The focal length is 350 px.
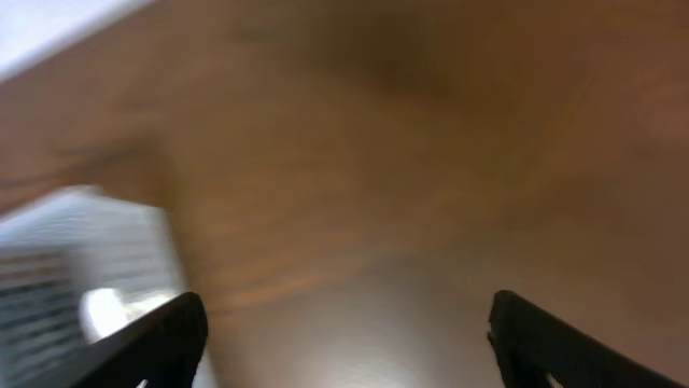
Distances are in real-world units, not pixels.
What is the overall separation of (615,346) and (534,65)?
23.8 cm

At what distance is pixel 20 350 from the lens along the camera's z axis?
28.4cm

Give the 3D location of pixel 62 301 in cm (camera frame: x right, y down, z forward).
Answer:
(-26.7, 10.4, 33.1)

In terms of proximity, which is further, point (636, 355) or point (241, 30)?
point (241, 30)

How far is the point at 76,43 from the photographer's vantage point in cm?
37.9

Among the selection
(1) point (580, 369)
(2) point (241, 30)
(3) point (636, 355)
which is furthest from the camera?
(2) point (241, 30)

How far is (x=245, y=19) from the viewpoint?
0.347 metres

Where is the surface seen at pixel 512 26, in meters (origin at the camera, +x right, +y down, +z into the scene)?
(0.150, -0.145, 0.303)

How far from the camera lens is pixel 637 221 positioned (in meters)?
0.277

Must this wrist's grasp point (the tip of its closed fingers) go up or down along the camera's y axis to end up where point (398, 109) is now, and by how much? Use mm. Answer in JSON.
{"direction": "up", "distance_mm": 110}

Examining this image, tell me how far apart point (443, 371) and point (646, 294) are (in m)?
0.171

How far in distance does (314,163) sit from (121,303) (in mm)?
238

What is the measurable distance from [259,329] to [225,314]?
0.120ft

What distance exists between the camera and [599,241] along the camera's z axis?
0.280 m

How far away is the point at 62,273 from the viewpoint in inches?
13.39

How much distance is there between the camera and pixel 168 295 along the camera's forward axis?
1.096 feet

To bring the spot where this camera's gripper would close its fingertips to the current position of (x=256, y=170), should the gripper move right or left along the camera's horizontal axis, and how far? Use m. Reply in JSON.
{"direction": "left", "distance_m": 0.080}

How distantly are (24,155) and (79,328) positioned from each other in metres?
0.200

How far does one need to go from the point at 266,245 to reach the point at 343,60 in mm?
187

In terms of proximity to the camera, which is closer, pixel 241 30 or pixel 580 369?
pixel 580 369

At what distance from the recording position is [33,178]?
37.5 cm

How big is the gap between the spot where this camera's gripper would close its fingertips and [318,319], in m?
0.233

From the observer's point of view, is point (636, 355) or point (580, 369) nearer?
point (580, 369)

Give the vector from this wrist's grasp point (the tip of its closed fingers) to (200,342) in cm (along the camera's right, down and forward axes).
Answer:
(-3.9, 0.6, 0.1)

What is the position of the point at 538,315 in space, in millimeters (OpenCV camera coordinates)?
(44, 27, 78)

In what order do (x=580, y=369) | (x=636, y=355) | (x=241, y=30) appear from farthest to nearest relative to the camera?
(x=241, y=30), (x=636, y=355), (x=580, y=369)

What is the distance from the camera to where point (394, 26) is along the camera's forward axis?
32.1 centimetres
